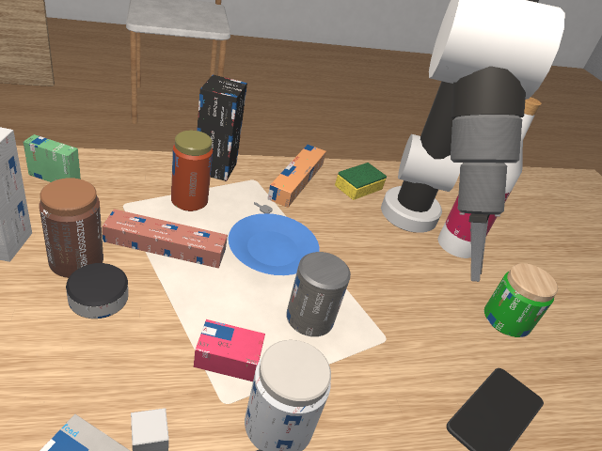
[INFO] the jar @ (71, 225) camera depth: 692 mm
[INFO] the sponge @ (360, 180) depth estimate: 1059 mm
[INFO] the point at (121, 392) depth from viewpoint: 637 mm
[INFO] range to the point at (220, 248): 824 mm
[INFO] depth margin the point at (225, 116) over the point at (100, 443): 400 mm
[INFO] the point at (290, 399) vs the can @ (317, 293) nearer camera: the point at (290, 399)
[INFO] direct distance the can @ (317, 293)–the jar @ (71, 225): 352 mm
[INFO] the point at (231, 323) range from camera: 756 mm
